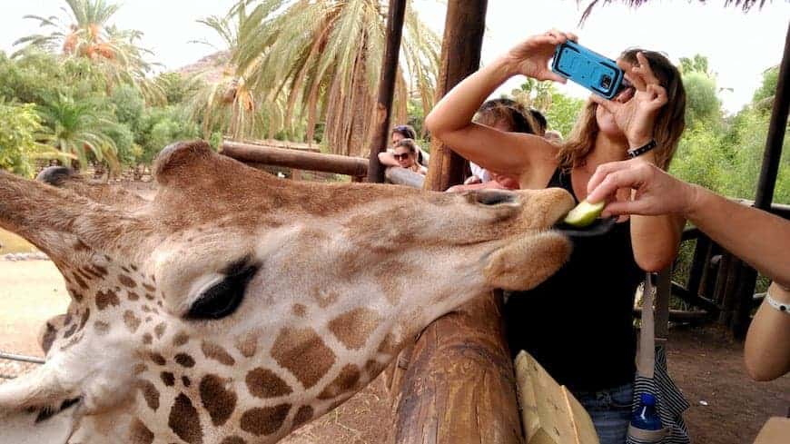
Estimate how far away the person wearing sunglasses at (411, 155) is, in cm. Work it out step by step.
Edge pixels: (395, 142), (424, 175)
True span: about 32.9 cm
Span in the image = sqrt((424 - 395)^2 + (175 - 142)^2) = 44 px
Focal length: about 590 px
Depth = focal length * true span / span in the image = 590 * 32.9 / 44 = 441.2 cm
